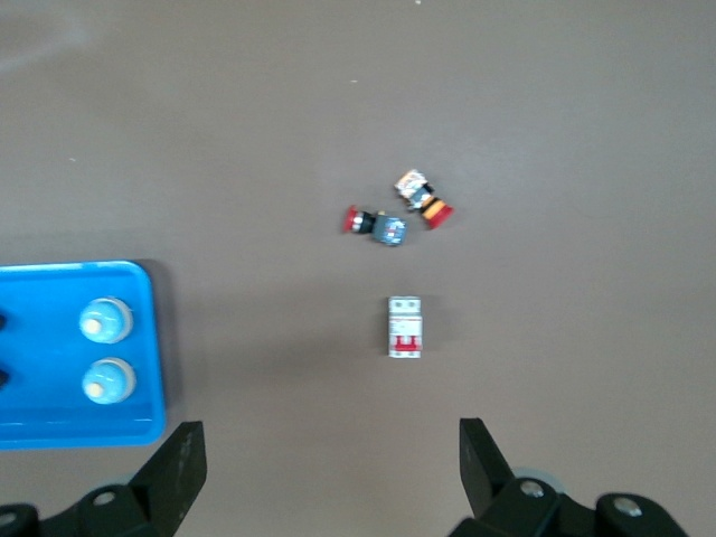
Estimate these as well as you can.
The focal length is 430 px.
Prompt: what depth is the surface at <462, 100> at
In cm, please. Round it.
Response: 56 cm.

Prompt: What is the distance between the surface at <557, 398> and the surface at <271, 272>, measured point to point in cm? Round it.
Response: 43 cm.

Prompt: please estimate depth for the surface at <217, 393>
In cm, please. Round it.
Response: 62 cm.

